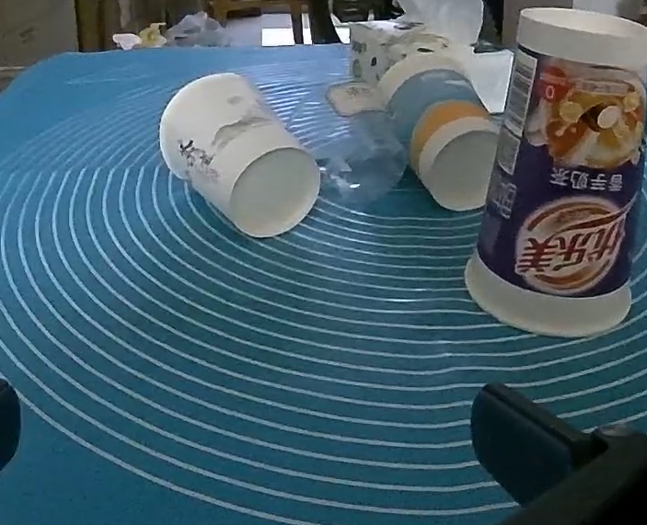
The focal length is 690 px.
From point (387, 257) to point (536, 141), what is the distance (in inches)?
3.91

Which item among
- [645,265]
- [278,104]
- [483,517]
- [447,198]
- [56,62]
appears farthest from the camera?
[56,62]

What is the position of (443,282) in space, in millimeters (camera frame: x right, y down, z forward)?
(53, 9, 304)

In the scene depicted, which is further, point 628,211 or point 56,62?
point 56,62

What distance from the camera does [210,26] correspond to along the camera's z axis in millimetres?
1929

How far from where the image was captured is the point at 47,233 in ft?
1.10

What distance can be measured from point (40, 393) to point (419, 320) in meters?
0.15

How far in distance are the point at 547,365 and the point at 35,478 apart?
187 mm

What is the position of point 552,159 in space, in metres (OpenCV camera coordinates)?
(0.086, -0.037, 0.246)

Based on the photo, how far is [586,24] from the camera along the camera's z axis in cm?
24.0

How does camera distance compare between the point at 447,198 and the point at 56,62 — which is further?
the point at 56,62

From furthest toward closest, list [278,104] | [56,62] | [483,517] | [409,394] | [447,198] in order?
[56,62] > [278,104] > [447,198] > [409,394] > [483,517]

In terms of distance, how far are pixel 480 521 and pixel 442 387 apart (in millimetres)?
61

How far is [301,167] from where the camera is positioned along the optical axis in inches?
12.87

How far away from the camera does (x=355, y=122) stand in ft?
1.16

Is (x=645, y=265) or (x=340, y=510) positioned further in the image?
(x=645, y=265)

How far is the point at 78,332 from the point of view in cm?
26.7

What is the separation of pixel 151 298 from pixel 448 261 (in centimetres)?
13.7

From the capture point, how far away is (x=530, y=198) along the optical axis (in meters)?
0.26

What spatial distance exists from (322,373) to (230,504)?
69 millimetres

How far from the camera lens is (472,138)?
1.130ft

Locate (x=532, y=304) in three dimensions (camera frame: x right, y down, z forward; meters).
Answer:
(0.085, 0.018, 0.270)

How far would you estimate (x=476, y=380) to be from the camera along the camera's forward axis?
0.25m
